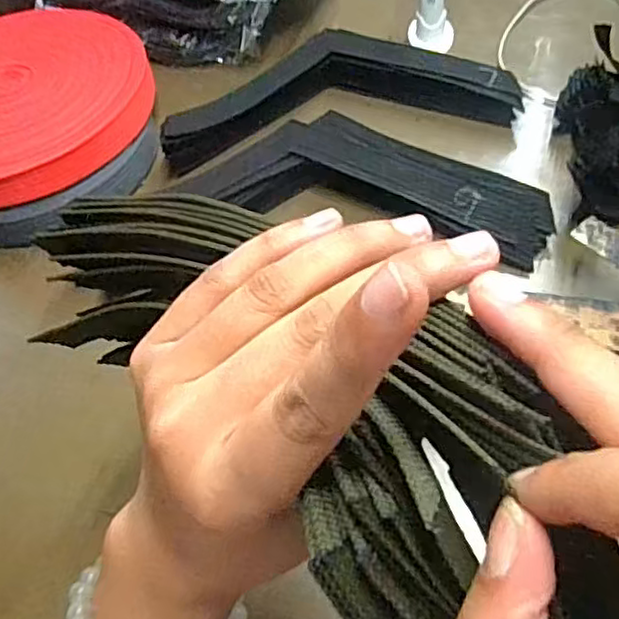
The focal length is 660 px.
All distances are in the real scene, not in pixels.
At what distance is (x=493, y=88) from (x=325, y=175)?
0.190 meters

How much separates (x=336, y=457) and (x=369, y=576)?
1.03 inches

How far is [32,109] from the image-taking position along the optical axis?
1.871ft

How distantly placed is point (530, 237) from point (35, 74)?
0.462 meters

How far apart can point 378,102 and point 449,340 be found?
0.522 metres

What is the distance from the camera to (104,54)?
0.599 m

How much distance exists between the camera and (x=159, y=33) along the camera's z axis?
66.7 cm

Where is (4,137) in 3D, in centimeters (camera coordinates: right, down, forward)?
(-25.2, -14.5, 55.0)

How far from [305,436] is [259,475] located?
17 mm

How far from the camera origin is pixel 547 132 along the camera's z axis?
583 millimetres

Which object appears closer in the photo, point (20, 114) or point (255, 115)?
point (20, 114)

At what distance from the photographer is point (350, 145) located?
1.774ft

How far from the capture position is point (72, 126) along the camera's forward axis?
21.70 inches

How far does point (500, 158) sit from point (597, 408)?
1.594ft

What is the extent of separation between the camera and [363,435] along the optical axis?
0.158 meters

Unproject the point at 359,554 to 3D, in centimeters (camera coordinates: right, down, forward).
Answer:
(1.1, 5.3, 15.2)

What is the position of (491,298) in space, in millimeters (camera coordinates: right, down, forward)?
(41, -3, 148)

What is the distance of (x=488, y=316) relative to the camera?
148 millimetres

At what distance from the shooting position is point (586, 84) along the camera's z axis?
0.528m
